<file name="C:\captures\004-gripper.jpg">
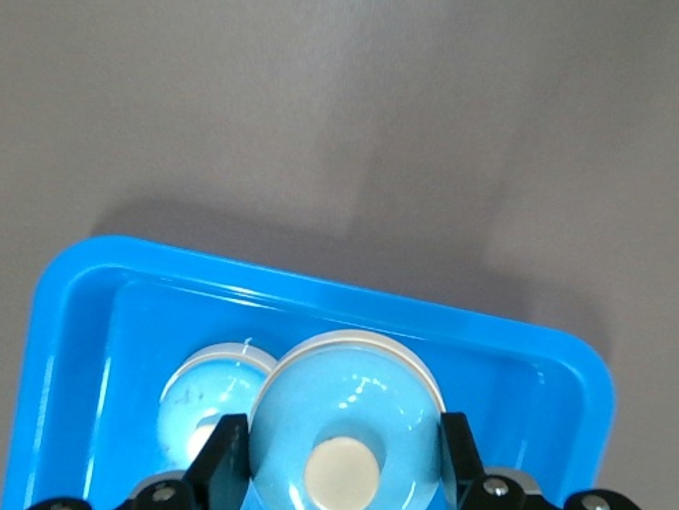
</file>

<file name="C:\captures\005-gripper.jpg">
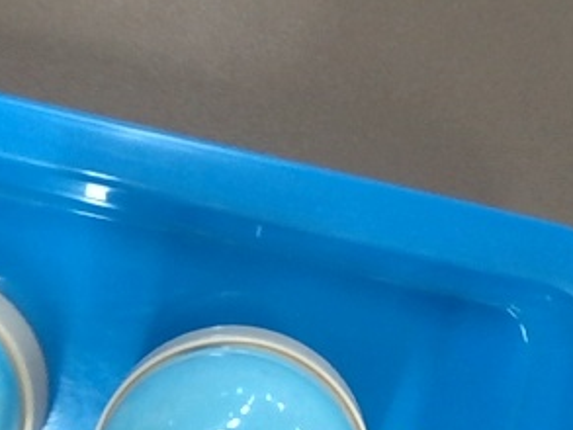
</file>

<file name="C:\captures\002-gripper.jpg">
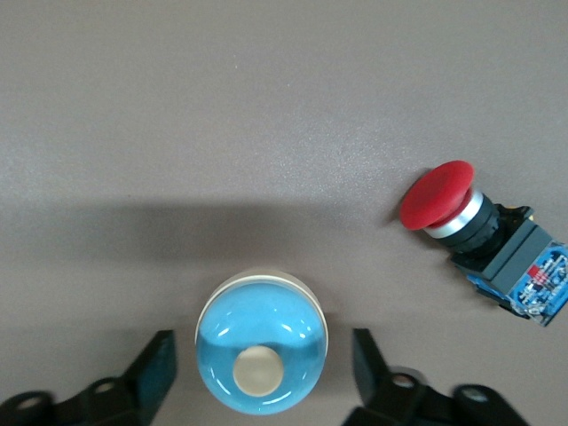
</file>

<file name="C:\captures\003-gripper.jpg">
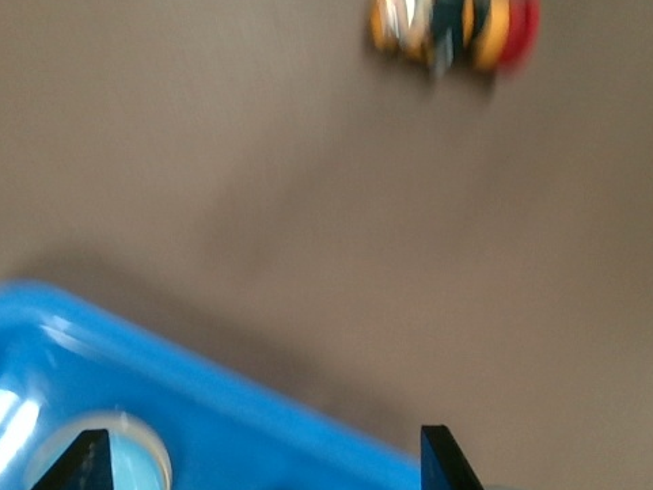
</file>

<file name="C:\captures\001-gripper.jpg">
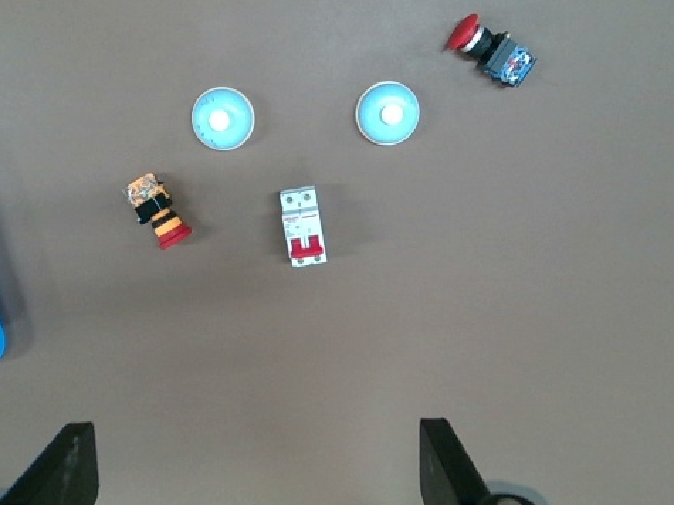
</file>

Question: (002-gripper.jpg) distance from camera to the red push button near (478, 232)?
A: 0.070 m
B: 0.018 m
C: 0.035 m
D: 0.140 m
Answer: D

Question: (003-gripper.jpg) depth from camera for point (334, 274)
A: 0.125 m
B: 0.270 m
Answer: B

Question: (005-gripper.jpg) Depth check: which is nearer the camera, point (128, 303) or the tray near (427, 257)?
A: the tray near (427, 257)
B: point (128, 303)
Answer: A

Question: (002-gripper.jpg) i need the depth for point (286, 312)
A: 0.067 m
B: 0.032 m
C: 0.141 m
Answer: C

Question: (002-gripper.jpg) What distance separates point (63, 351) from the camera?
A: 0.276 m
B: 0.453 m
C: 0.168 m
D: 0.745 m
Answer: C

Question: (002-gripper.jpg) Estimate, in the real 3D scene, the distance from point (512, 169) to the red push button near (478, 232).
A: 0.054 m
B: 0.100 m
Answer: A

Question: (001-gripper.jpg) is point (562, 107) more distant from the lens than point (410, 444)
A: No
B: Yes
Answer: A

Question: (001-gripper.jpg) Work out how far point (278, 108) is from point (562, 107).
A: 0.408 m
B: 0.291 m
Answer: B

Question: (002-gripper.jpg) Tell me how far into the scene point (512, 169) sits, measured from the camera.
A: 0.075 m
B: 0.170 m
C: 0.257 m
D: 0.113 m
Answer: B

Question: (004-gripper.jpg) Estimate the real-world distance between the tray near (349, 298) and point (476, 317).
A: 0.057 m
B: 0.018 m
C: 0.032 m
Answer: A

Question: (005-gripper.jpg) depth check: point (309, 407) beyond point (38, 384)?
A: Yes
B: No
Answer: B

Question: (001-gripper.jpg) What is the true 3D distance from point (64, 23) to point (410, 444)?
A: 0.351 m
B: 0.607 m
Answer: B

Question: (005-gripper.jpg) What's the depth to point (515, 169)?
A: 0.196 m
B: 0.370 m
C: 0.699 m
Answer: A

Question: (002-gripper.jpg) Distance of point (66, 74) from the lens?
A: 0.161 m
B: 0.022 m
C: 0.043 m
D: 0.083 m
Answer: A

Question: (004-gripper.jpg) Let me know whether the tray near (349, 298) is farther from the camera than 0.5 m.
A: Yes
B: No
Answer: B

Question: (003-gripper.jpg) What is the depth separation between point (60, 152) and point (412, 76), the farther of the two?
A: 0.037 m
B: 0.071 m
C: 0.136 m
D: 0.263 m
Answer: A

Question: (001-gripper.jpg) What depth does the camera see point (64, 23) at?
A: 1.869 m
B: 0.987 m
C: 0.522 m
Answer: C

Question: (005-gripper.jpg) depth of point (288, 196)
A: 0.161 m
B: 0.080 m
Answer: A

